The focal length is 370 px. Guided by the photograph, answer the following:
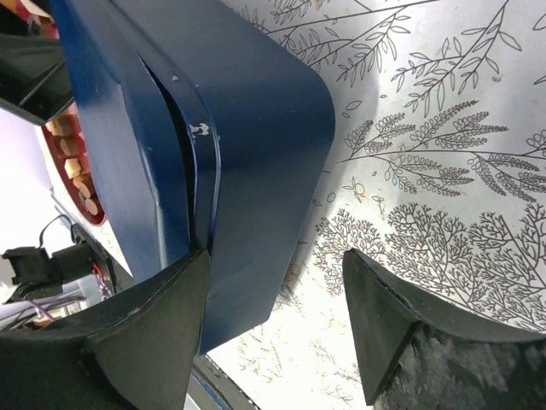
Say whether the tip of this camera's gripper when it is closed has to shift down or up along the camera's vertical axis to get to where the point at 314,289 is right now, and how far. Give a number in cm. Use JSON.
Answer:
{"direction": "down", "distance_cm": 3.3}

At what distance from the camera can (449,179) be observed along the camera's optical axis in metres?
0.145

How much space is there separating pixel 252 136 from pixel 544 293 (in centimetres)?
12.0

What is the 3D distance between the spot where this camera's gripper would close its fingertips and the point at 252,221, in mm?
22

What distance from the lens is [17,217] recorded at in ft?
2.840

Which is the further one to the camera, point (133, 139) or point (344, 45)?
point (344, 45)

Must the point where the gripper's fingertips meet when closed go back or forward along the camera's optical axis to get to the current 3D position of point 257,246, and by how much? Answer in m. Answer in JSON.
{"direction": "forward", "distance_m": 0.031}

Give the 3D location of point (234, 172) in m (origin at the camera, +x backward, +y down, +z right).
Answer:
(-0.136, -0.012, -0.014)

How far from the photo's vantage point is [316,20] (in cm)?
17.0

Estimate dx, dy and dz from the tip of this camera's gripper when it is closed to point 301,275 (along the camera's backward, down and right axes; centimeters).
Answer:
(-8.7, 2.5, 1.8)

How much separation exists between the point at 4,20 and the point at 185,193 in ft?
0.874

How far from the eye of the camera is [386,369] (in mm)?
91

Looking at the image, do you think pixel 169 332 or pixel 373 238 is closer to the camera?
pixel 169 332

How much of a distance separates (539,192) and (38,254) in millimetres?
712

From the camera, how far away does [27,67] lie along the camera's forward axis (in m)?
0.251

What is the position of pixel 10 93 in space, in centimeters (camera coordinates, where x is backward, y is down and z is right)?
(-25.6, -7.7, -18.2)

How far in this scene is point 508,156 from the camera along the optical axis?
12.6 centimetres

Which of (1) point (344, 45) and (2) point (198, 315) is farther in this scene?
(1) point (344, 45)

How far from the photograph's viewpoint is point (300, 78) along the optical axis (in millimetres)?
157

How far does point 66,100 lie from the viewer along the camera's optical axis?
0.275 m

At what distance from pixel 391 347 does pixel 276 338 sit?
21.0 centimetres

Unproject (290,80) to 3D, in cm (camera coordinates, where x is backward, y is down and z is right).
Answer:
(-15.4, -5.2, 0.7)

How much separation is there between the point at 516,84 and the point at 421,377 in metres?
0.101

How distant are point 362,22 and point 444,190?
0.252 ft

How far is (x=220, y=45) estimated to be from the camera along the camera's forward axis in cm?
16.4

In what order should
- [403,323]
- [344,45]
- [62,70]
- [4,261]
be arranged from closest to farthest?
[403,323]
[344,45]
[62,70]
[4,261]

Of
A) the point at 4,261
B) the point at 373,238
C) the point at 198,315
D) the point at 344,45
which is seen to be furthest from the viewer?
the point at 4,261
